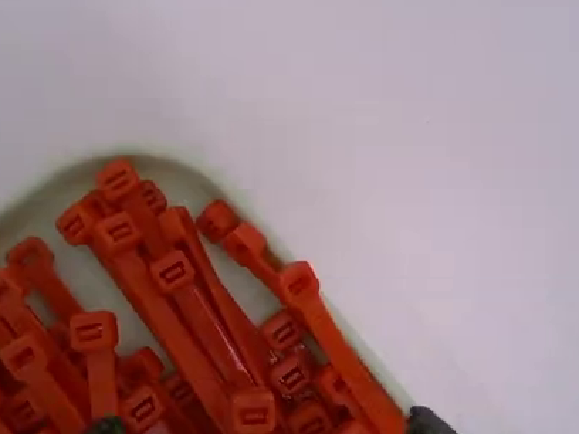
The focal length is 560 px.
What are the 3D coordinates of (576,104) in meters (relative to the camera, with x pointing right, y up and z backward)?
(0.084, 0.033, -0.166)

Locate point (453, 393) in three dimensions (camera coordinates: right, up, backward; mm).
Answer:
(43, -47, -147)

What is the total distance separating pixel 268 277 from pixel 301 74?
0.203 feet

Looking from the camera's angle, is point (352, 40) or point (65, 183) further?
point (352, 40)

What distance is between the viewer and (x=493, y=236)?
156mm

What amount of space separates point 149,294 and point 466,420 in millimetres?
89

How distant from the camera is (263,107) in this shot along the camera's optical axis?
0.156m

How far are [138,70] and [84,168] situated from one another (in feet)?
0.115

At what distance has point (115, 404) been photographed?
118 millimetres

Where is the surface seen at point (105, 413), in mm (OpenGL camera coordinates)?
(-40, -43, -117)

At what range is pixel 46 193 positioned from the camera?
133 millimetres

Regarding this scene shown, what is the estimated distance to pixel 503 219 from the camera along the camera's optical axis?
15.8 centimetres

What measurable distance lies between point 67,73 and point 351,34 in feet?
0.265

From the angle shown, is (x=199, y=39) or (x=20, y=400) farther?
(x=199, y=39)

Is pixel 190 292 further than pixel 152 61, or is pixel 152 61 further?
pixel 152 61

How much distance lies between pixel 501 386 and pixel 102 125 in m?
0.129

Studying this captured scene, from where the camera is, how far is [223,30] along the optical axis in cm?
15.9

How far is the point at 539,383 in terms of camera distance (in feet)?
0.493

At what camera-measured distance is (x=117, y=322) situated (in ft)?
0.405

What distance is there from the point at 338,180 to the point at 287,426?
66mm

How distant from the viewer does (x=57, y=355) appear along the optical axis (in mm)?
120
